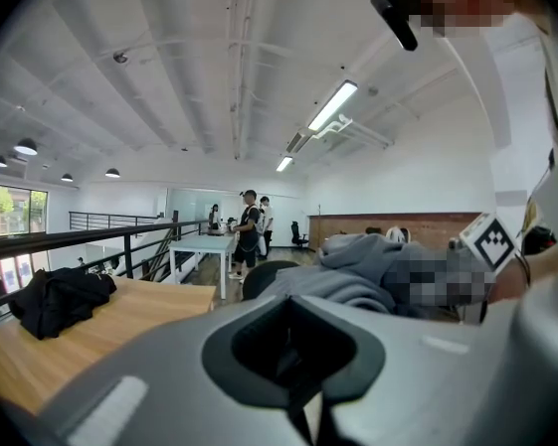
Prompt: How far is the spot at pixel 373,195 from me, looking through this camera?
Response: The estimated depth of the spot at pixel 373,195 from the camera is 2.88 m.

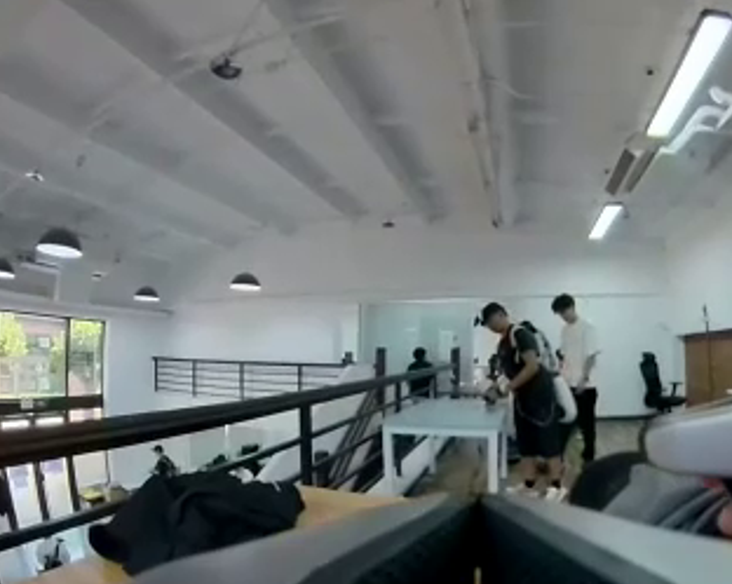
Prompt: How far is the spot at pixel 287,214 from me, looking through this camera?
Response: The estimated depth of the spot at pixel 287,214 from the camera is 6.82 m.

